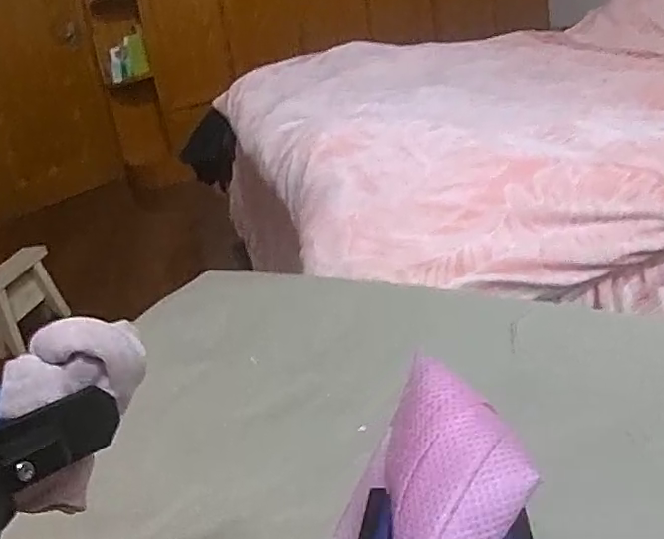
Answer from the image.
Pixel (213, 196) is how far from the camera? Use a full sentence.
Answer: Relative to the camera, pixel (213, 196) sits at a depth of 9.8 feet.
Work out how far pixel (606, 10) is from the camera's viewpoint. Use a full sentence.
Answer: Seen from the camera, pixel (606, 10) lies at a depth of 7.6 feet.
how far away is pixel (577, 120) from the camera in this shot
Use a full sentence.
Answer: The estimated depth of pixel (577, 120) from the camera is 3.1 feet.
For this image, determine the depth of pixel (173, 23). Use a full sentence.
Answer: Pixel (173, 23) has a depth from the camera of 9.6 feet.
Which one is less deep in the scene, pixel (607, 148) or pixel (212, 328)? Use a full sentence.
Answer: In the comparison between pixel (607, 148) and pixel (212, 328), the closer to the camera is pixel (212, 328).
